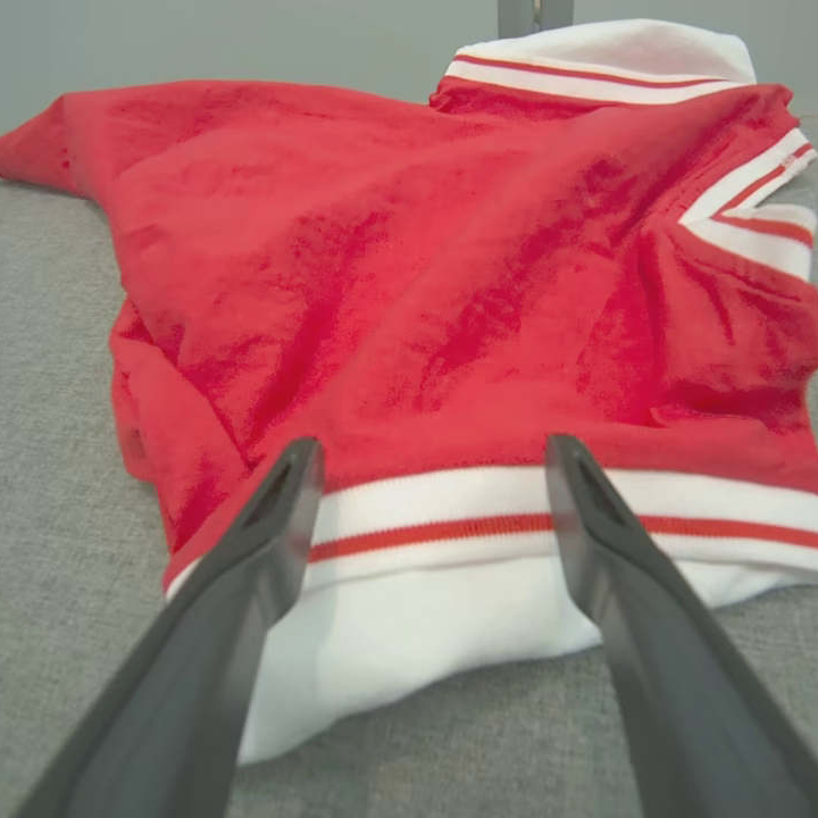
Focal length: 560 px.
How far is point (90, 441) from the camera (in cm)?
17.5
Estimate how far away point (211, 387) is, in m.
0.160
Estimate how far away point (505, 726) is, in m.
0.115
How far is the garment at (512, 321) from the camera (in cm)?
17.1
